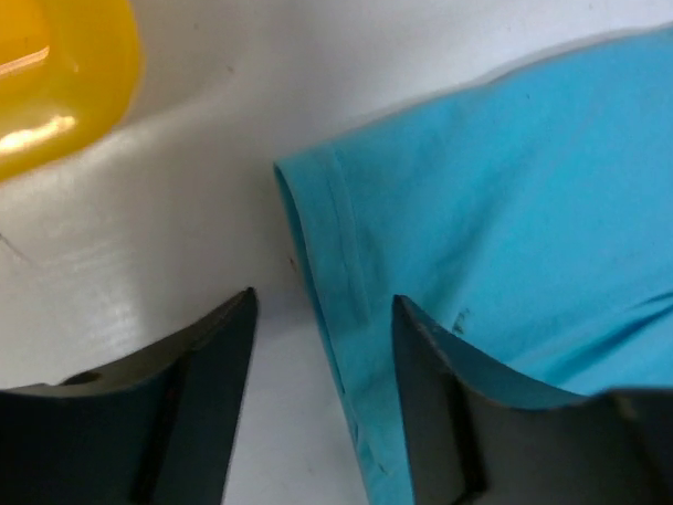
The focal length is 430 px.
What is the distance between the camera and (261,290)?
0.503ft

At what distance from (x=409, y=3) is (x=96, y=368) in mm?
134

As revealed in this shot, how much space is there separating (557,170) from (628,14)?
0.064 metres

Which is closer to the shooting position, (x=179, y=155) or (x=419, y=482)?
(x=419, y=482)

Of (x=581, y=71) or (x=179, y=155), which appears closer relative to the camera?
(x=179, y=155)

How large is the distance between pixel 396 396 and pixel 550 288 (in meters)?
0.084

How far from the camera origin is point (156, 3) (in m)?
0.115

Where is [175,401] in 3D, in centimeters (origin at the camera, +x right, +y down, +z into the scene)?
(-3.0, 2.8, 8.1)

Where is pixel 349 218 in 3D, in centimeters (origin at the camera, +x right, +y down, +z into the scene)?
(0.5, -1.2, 15.0)

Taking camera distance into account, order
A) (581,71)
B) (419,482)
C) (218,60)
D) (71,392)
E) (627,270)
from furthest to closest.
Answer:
(627,270)
(581,71)
(218,60)
(419,482)
(71,392)

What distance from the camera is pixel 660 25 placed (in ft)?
0.559

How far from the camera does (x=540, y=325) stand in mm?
196

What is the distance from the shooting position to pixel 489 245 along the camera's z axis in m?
0.173

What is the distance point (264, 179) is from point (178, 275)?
0.139 ft

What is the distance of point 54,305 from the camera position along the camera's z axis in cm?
13.2

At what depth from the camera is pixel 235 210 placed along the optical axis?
5.56 inches

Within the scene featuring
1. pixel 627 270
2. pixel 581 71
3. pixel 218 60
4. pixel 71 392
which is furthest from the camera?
pixel 627 270

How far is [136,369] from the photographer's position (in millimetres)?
81

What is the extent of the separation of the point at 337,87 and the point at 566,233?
118 millimetres

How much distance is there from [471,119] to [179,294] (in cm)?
11.8

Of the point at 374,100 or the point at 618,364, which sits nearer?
the point at 374,100

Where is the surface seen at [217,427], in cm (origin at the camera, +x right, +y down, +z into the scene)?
(-3.0, 4.3, 10.7)

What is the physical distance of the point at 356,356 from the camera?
6.72 inches
